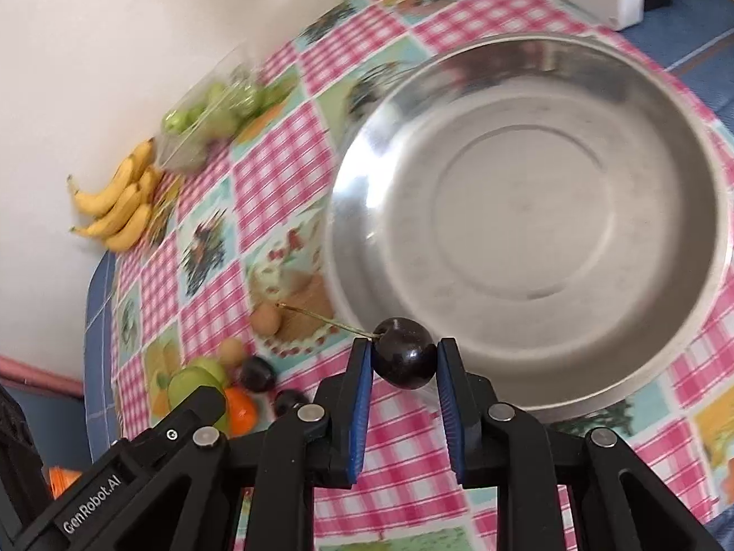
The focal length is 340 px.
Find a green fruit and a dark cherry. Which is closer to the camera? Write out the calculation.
Green fruit: at (218, 366), depth ≈ 24.3 cm
Dark cherry: at (403, 359), depth ≈ 11.1 cm
Depths: 11.1 < 24.3
Closer: dark cherry
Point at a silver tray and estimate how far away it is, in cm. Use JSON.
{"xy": [530, 201], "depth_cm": 18.7}
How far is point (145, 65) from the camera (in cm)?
34.6
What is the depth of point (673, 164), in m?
0.140
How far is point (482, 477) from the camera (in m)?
0.063
